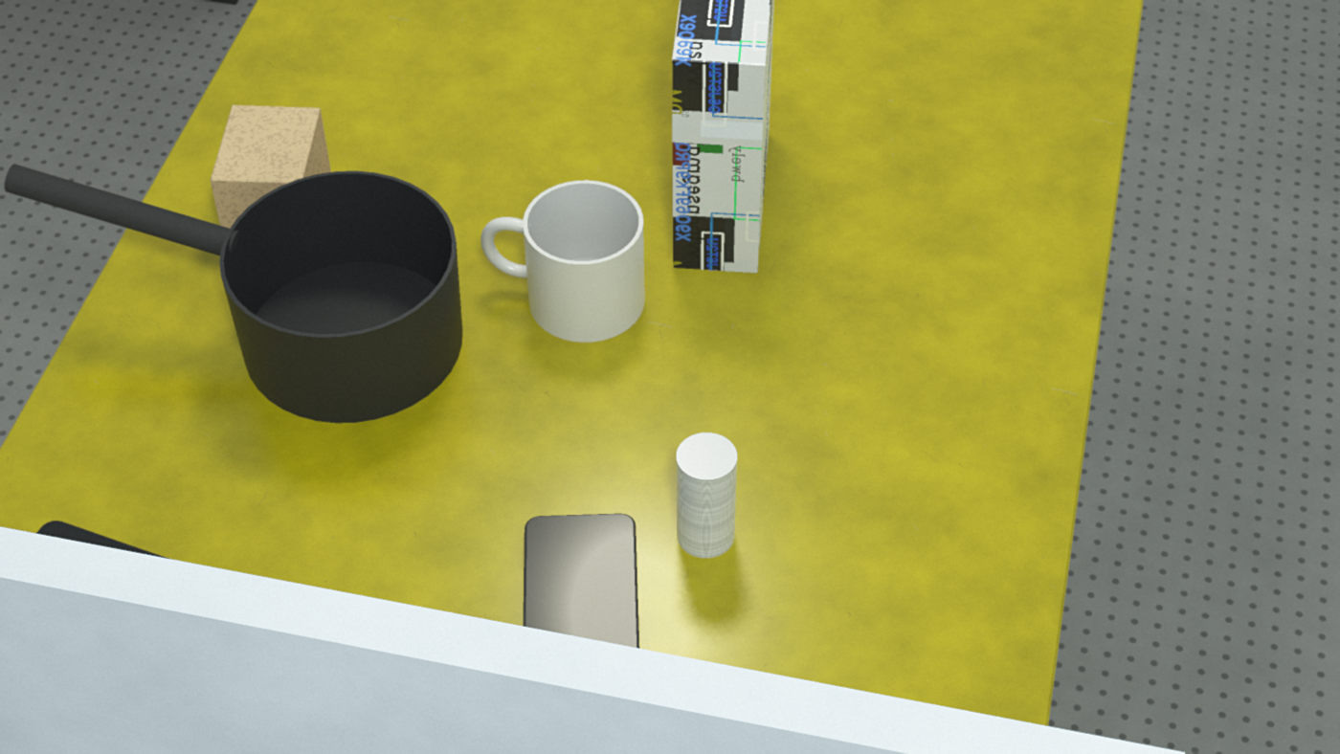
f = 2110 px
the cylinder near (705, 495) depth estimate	1.41 m
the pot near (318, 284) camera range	1.63 m
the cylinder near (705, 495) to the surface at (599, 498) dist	0.11 m
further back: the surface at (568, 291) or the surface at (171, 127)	the surface at (171, 127)
